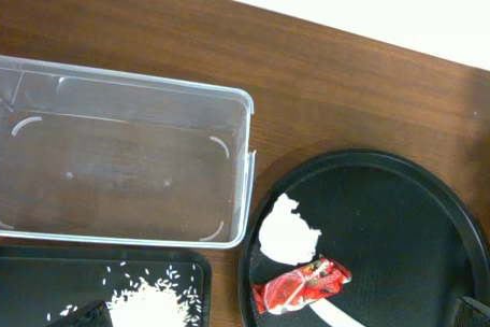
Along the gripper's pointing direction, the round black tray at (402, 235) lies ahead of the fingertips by 36 cm.
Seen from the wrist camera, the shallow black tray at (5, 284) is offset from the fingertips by 32 cm left.
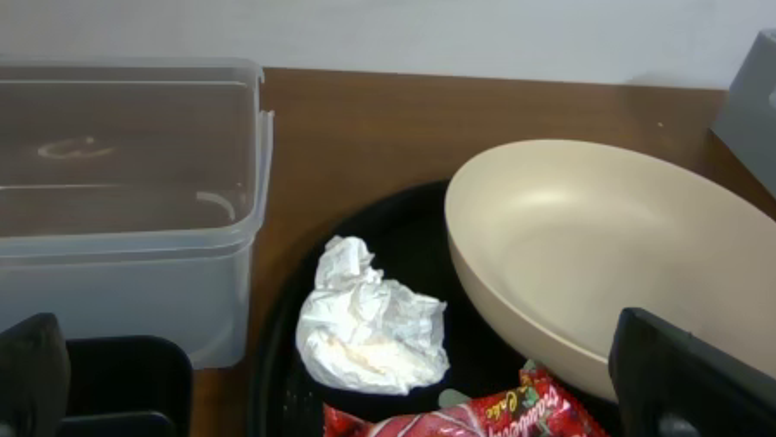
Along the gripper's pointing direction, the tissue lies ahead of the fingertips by 14 cm.
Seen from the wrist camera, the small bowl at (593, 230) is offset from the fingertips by 17 cm right.
